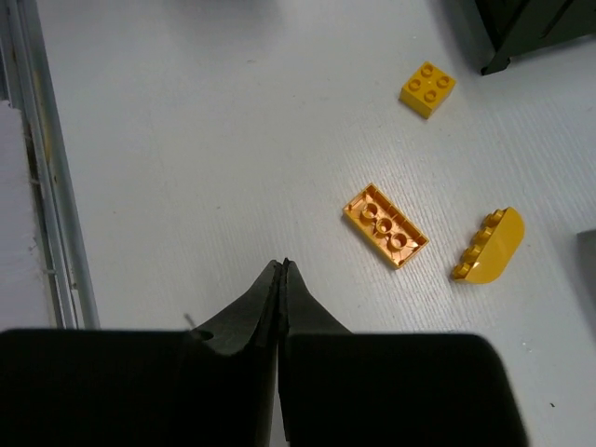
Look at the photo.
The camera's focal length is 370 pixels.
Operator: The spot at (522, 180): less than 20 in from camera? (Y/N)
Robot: Y
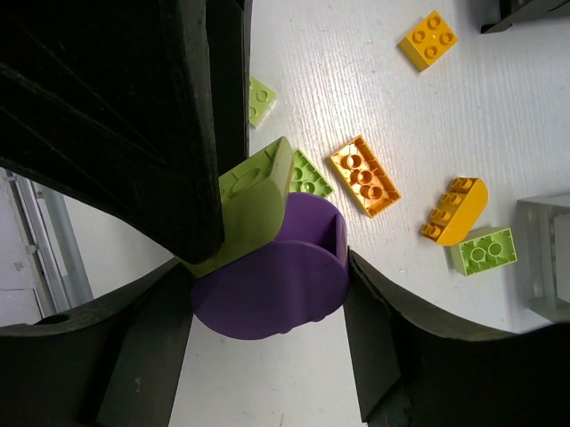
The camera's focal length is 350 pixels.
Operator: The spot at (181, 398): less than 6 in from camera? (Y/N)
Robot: N
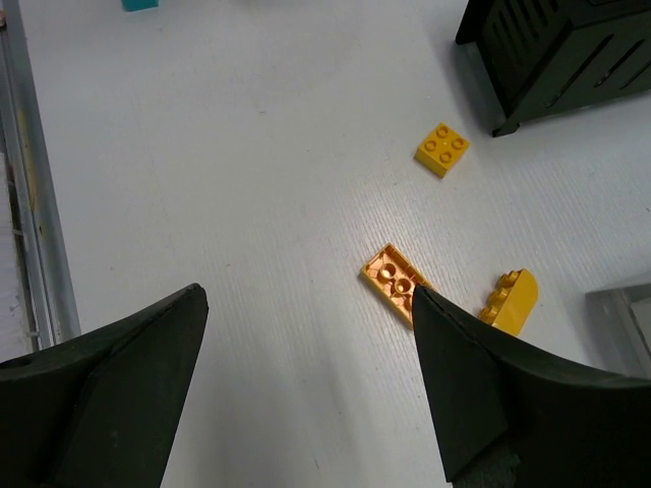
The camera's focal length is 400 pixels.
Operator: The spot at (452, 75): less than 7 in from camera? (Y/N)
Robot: N
